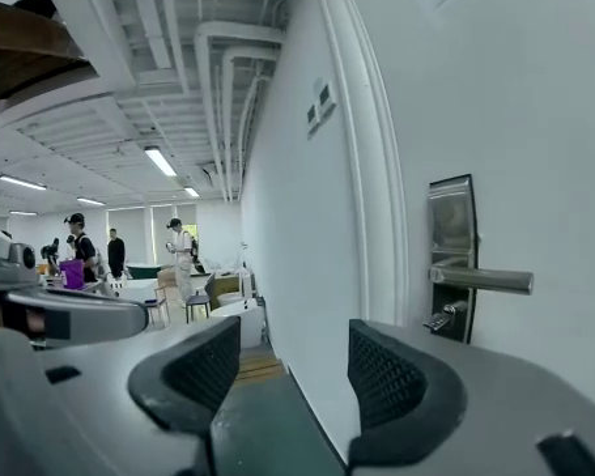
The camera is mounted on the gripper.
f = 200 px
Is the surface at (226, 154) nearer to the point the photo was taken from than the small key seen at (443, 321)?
No.
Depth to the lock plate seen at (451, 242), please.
24.3 centimeters.
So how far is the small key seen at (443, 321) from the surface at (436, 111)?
32.9 centimeters.
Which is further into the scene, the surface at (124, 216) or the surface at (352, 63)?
The surface at (124, 216).
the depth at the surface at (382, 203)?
37.4 centimeters.
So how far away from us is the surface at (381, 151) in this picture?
35.8 centimeters.
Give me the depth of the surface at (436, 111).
23.6 centimeters.
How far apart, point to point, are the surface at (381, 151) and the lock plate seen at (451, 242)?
22.3 centimeters.
